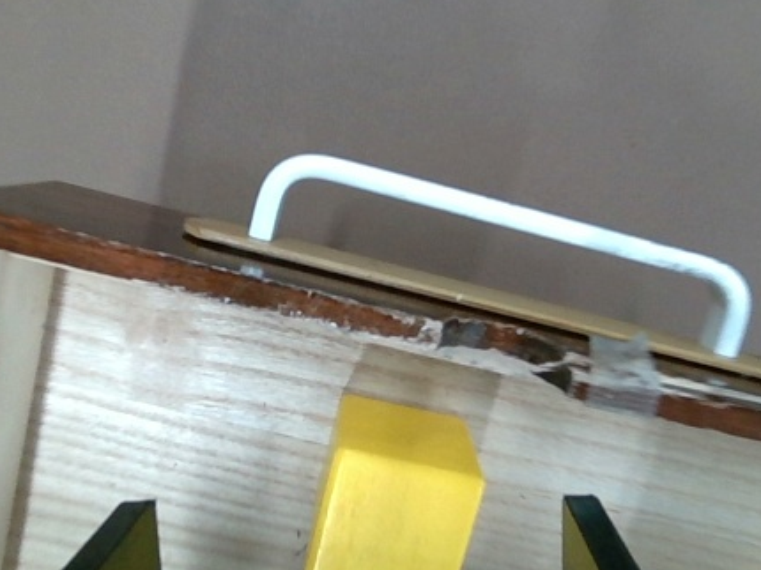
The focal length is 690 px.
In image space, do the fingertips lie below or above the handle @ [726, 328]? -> below
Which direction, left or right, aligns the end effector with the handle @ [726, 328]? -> right
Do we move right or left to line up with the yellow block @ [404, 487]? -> right
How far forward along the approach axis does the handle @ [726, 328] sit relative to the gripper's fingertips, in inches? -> about 2.5 inches
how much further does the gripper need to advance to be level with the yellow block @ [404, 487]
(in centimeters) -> about 4.6 centimeters
